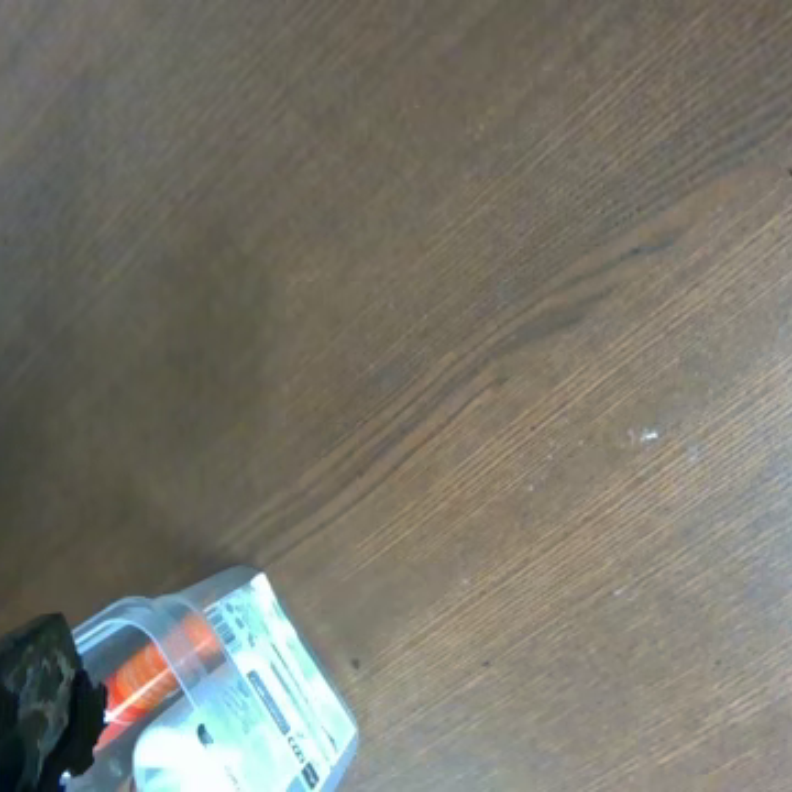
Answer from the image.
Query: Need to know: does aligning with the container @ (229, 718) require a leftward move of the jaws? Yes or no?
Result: Yes
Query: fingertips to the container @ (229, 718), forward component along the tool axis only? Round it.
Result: 13 cm
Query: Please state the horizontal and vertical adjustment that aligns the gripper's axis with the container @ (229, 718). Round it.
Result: 8 cm left, then 17 cm down
